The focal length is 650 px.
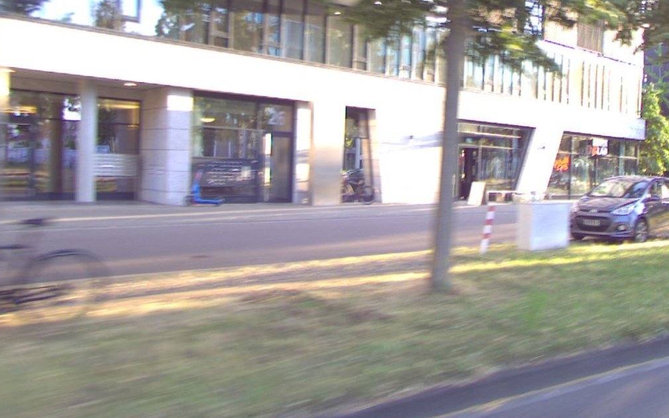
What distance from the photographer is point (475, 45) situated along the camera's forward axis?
881 centimetres

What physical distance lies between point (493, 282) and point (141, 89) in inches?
617

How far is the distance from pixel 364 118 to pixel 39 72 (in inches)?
452

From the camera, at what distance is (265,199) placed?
21.8 meters

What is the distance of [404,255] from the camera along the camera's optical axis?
11.2 meters

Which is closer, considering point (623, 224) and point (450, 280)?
point (450, 280)

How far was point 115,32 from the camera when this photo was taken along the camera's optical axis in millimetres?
18149

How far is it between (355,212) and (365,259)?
860 centimetres

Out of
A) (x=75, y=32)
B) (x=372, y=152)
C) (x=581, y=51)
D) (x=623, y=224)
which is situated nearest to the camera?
(x=623, y=224)

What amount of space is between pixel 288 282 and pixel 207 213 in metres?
10.2

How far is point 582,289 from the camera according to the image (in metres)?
7.53

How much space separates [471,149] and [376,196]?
12527 millimetres

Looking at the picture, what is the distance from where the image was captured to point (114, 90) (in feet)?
66.6

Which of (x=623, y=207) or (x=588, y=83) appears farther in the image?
(x=588, y=83)

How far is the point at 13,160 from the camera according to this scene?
82.9 feet

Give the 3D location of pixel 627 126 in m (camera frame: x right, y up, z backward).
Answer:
(16.36, 4.42, -35.64)

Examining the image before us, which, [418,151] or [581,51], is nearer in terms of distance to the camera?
[418,151]

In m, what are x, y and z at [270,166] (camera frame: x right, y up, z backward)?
(-2.32, 1.47, -23.96)

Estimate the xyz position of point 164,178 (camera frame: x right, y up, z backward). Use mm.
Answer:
(-5035, 873, -19675)

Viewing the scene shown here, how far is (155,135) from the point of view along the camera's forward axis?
20.2 m

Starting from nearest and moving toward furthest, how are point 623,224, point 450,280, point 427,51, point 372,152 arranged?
point 450,280 < point 427,51 < point 623,224 < point 372,152

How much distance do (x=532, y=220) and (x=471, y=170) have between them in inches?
912

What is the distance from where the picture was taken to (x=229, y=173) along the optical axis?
69.6 ft
